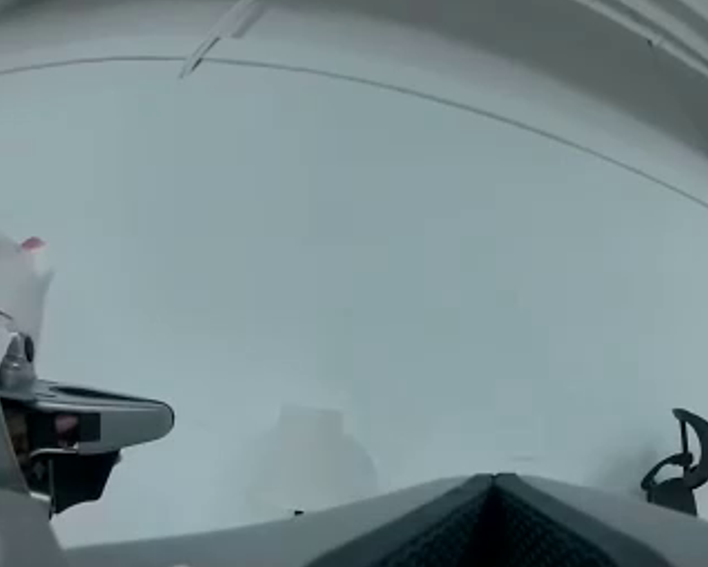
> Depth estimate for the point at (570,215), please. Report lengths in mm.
It's 925 millimetres away.
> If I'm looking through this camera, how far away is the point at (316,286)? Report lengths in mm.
It's about 853 millimetres away.
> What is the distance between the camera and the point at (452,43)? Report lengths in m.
1.340 metres.
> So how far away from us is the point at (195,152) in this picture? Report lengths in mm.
About 1029 millimetres from the camera.
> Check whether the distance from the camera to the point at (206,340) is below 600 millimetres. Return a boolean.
False
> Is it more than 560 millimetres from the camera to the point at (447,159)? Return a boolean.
True
